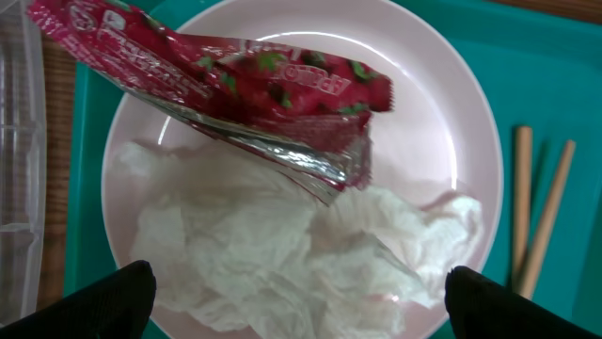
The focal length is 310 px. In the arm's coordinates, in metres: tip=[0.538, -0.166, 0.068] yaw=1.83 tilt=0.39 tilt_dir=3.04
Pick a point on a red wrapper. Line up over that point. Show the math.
Red wrapper: pixel (280, 99)
Going straight down, the gripper lands at: (284, 232)
Error right in the picture ≈ -0.003 m
Error up in the picture ≈ 0.060 m
Picture right, in the arm's axes = (cos(yaw), sin(yaw)) = (cos(1.83), sin(1.83)) = (-0.256, 0.967)
Picture up, in the arm's axes = (-sin(yaw), cos(yaw)) = (-0.967, -0.256)
Move = error right × picture right + error up × picture up = -0.003 × (-0.256, 0.967) + 0.060 × (-0.967, -0.256) = (-0.057, -0.018) m
Goal = tip + move = (0.538, -0.166) + (-0.057, -0.018) = (0.481, -0.184) m
Length of the move = √((-0.057)² + (-0.018)²) = 0.060 m
Lined up before the move (within 0.02 m)? 0.060 ≥ 0.02, so no
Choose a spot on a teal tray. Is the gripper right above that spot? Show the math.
Teal tray: pixel (530, 51)
Going straight down, the gripper lands at: (284, 232)
Error right in the picture ≈ 0.142 m
Error up in the picture ≈ 0.097 m
Picture right, in the arm's axes = (cos(yaw), sin(yaw)) = (cos(1.83), sin(1.83)) = (-0.256, 0.967)
Picture up, in the arm's axes = (-sin(yaw), cos(yaw)) = (-0.967, -0.256)
Move = error right × picture right + error up × picture up = 0.142 × (-0.256, 0.967) + 0.097 × (-0.967, -0.256) = (-0.130, 0.112) m
Goal = tip + move = (0.538, -0.166) + (-0.130, 0.112) = (0.408, -0.054) m
Length of the move = √((-0.130)² + 0.112²) = 0.172 m
Lined up (within 0.02 m)? 0.172 ≥ 0.02, so no
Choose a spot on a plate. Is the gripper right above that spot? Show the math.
Plate: pixel (435, 151)
Going straight down, the gripper lands at: (284, 232)
Error right in the picture ≈ 0.082 m
Error up in the picture ≈ 0.039 m
Picture right, in the arm's axes = (cos(yaw), sin(yaw)) = (cos(1.83), sin(1.83)) = (-0.256, 0.967)
Picture up, in the arm's axes = (-sin(yaw), cos(yaw)) = (-0.967, -0.256)
Move = error right × picture right + error up × picture up = 0.082 × (-0.256, 0.967) + 0.039 × (-0.967, -0.256) = (-0.059, 0.069) m
Goal = tip + move = (0.538, -0.166) + (-0.059, 0.069) = (0.479, -0.097) m
Length of the move = √((-0.059)² + 0.069²) = 0.091 m
Lined up (within 0.02 m)? 0.091 ≥ 0.02, so no
